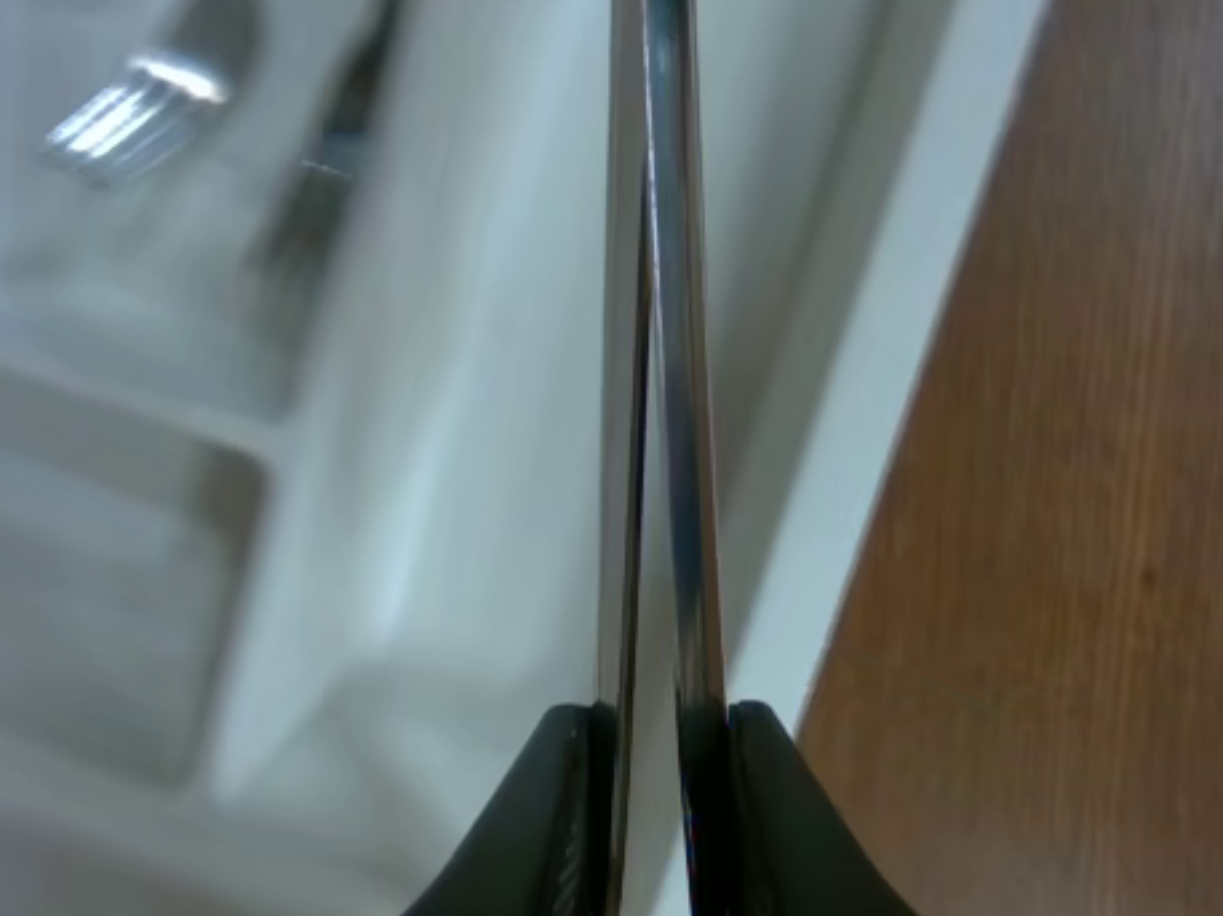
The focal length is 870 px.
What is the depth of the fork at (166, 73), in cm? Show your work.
Real size ≈ 2.5 cm
Edge pixels: (141, 48), (214, 119)
Size in pixels = √((214 − 141)² + (119 − 48)²) = 102 px
Depth = focal length × real size ÷ size in pixels = 870 × 2.5 ÷ 102 = 21.3 cm
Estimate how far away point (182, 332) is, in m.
0.222
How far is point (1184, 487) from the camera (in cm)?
20.3
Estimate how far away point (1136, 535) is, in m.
0.205
